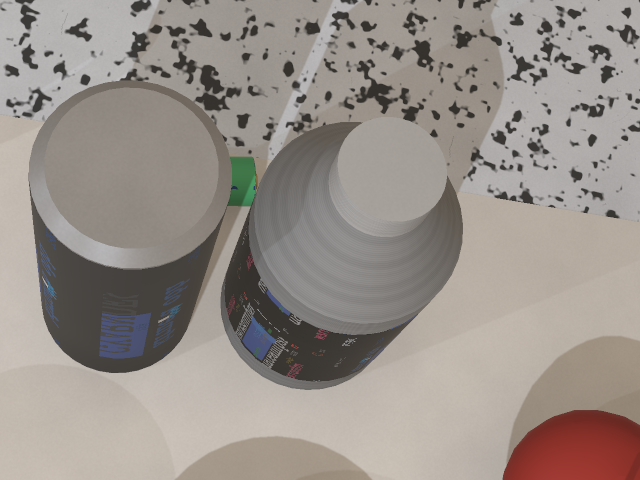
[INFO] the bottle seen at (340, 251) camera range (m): 0.354
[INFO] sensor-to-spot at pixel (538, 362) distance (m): 0.477
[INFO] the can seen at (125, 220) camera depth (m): 0.325
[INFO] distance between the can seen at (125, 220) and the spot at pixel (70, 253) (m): 0.017
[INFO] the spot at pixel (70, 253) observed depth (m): 0.328
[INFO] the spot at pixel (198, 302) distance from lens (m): 0.461
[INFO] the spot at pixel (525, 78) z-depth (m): 0.515
